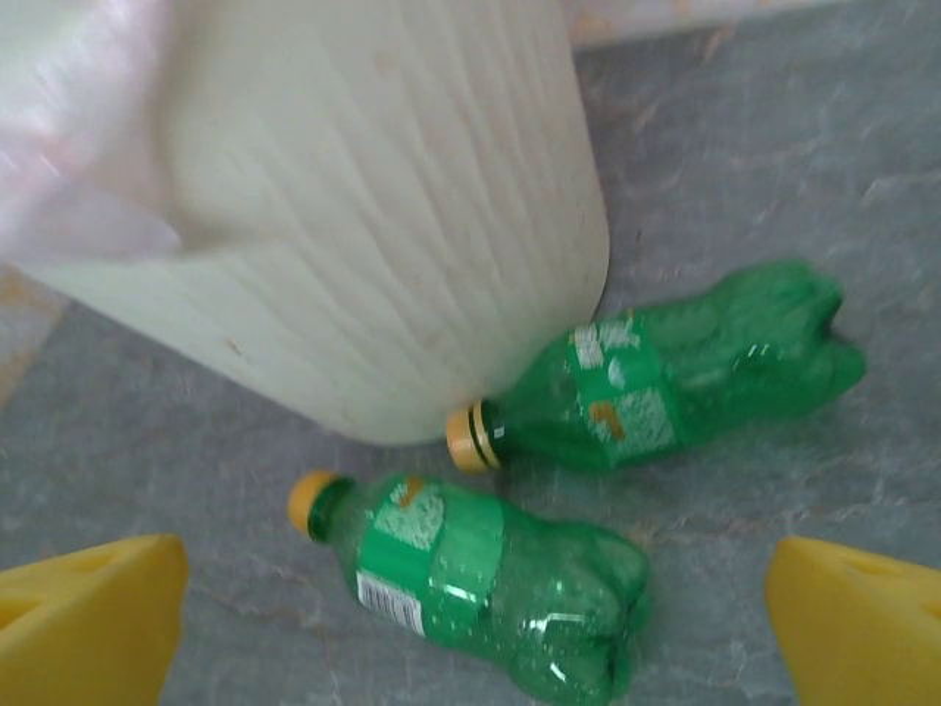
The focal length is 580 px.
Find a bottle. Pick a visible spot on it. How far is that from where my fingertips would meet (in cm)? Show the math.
Where the fingertips would meet: at (478, 564), depth: about 9.3 cm
Bottle: at (521, 592), depth: about 19.4 cm
Ahead = object depth - fingertip depth = 19.4 - 9.3 = 10.1 cm
Right of the fingertips: about 1.5 cm
Down from the fingertips: about 4.7 cm
Straight-line distance = sqrt(ahead^2 + right^2 + down^2) = sqrt(10.1^2 + 1.5^2 + 4.7^2) = 11.2 cm
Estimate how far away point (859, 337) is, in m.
0.244
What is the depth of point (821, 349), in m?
0.200
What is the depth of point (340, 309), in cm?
19.4
